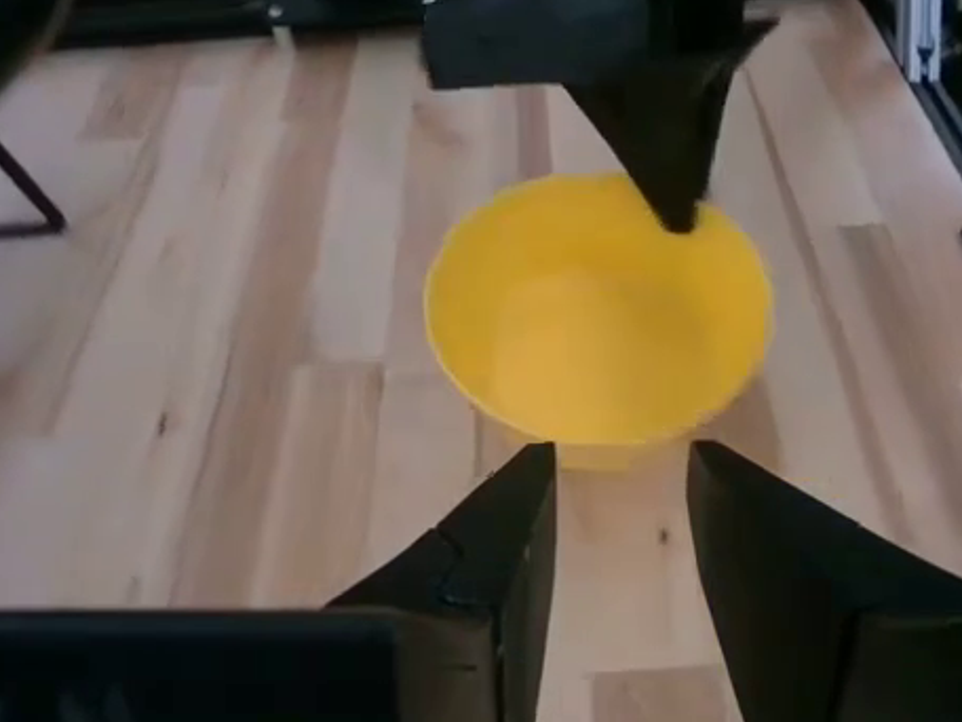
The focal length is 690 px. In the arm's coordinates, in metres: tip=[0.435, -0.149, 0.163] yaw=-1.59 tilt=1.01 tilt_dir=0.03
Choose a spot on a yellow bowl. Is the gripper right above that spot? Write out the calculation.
Yellow bowl: at (600, 326)
Going straight down, the gripper lands at: (633, 702)
Offset right in the picture ≈ -0.006 m
Offset up in the picture ≈ 0.128 m
Picture right, in the arm's axes = (cos(yaw), sin(yaw)) = (cos(-1.59), sin(-1.59)) = (-0.019, -1.000)
Picture up, in the arm's axes = (-sin(yaw), cos(yaw)) = (1.000, -0.019)
Move = offset right × picture right + offset up × picture up = -0.006 × (-0.019, -1.000) + 0.128 × (1.000, -0.019) = (0.128, 0.004) m
New position = tip + move = (0.435, -0.149) + (0.128, 0.004) = (0.563, -0.145) m
Distance to move = √(0.128² + 0.004²) = 0.128 m
Lined up (within 0.02 m)? 0.128 ≥ 0.02, so no
